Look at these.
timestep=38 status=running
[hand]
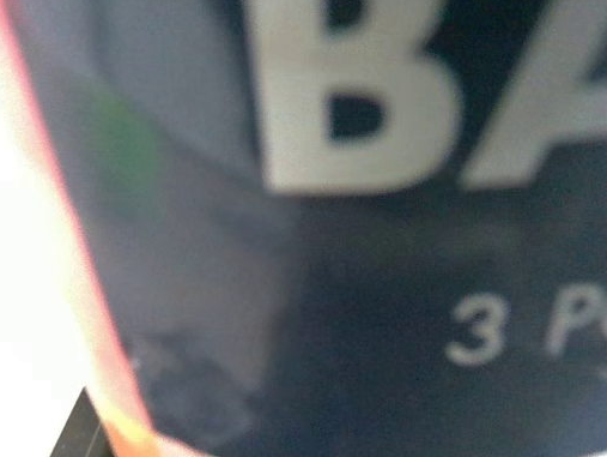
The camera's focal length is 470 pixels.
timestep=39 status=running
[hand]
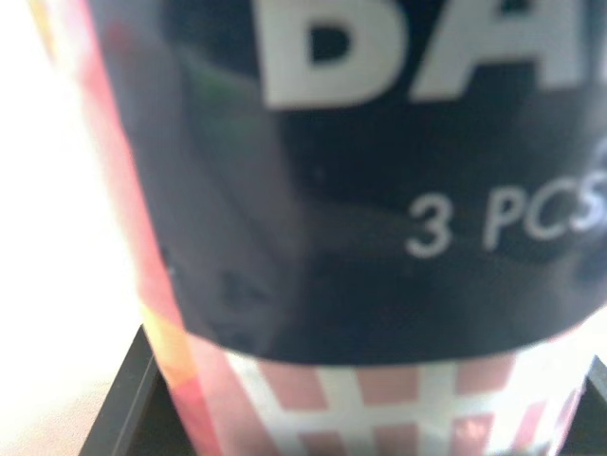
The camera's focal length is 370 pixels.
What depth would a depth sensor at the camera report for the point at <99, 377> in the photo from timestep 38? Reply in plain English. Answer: The distance from the camera to the point at <99, 377> in the photo from timestep 38 comes out to 0.082 m.
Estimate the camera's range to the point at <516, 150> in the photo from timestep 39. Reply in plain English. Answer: The z-distance from the camera to the point at <516, 150> in the photo from timestep 39 is 0.050 m.
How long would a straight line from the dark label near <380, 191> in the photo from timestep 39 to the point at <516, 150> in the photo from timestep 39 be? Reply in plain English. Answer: The vector from the dark label near <380, 191> in the photo from timestep 39 to the point at <516, 150> in the photo from timestep 39 has a length of 0.019 m.
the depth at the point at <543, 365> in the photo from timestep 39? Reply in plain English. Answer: Measured from the camera, the point at <543, 365> in the photo from timestep 39 is 0.067 m away.
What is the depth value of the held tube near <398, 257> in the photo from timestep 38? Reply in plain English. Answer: From the look of it, the held tube near <398, 257> in the photo from timestep 38 is 0.056 m from the camera.
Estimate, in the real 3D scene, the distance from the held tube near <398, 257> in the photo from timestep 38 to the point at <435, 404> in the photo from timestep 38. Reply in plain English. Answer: From the held tube near <398, 257> in the photo from timestep 38 to the point at <435, 404> in the photo from timestep 38 it is 0.024 m.
